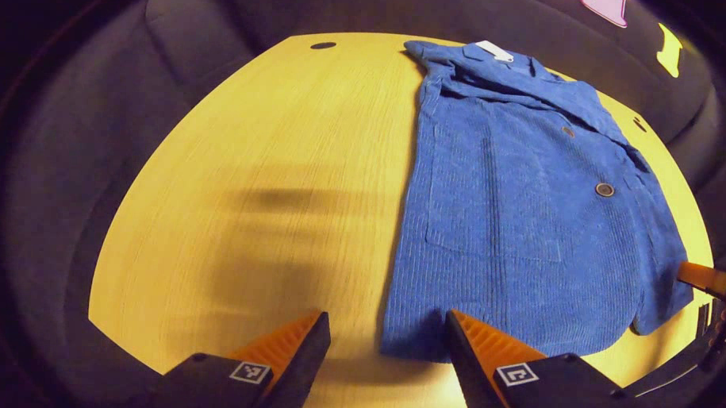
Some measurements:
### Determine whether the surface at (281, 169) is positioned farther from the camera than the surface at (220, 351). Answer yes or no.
yes

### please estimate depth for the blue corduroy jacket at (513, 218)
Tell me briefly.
Close to 0.181 m.

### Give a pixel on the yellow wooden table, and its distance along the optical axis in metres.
(236, 218), 0.204 m

